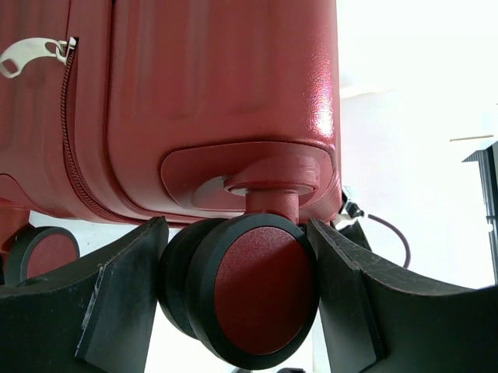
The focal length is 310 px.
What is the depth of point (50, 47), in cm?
14.6
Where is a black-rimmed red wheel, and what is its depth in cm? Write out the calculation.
Position in the image: (253, 294)
Edge pixels: (184, 291), (318, 291)
Span in the image = 318 - 184 = 134 px
Real span ≈ 5.1 cm
Depth = focal length * real span / span in the image = 310 * 5.1 / 134 = 11.8 cm
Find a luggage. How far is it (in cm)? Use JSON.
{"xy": [187, 112], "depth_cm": 12.7}
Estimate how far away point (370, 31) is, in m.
0.72
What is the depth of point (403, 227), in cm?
88.4
